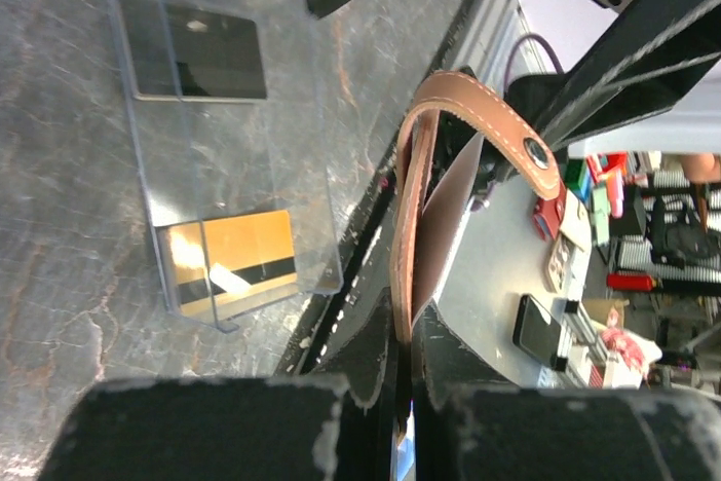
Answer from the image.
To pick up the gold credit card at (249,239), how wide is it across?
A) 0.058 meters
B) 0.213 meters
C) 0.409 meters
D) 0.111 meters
A) 0.058 meters
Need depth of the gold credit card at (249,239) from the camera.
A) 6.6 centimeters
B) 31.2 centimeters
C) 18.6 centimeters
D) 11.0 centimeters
B) 31.2 centimeters
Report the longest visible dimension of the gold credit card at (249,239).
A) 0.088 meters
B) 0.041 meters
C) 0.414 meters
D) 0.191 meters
A) 0.088 meters
